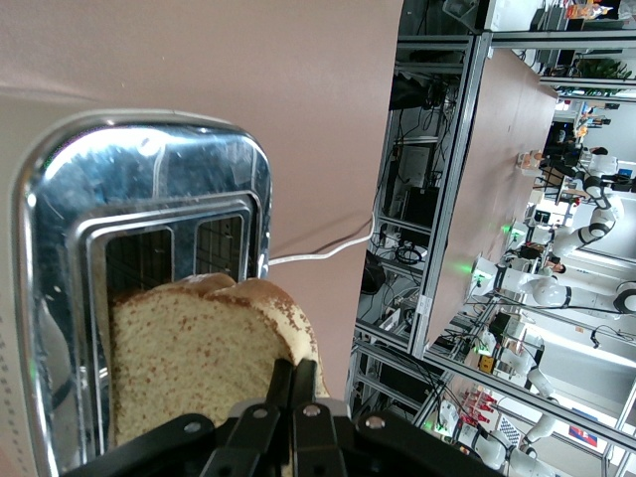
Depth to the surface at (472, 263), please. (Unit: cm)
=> 187.5 cm
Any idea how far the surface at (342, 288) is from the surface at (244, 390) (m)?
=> 0.629 m
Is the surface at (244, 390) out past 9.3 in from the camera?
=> no
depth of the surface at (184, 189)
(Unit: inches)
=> 7.9 in
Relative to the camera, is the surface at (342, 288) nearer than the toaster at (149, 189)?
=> no
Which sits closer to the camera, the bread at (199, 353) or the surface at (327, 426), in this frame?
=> the surface at (327, 426)
